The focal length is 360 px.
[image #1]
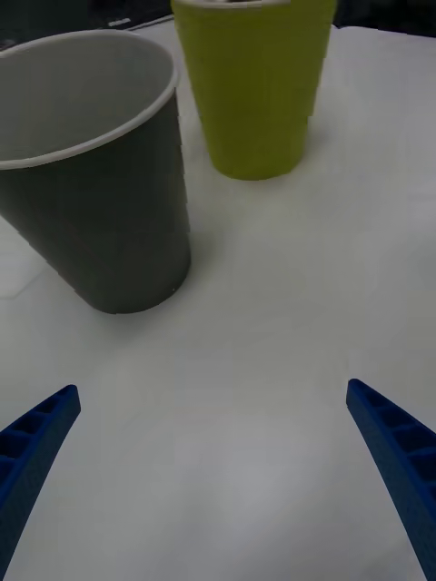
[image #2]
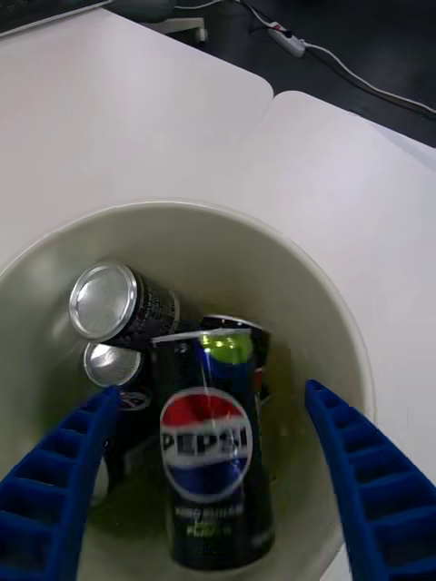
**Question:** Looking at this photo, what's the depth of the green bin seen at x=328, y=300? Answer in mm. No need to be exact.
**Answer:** 191

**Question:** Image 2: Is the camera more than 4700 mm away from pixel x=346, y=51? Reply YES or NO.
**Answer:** NO.

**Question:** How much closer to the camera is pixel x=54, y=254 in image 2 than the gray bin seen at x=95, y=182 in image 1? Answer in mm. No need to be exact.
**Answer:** 52

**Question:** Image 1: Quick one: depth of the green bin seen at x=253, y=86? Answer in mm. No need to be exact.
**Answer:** 417

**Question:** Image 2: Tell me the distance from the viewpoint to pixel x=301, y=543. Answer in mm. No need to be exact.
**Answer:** 166

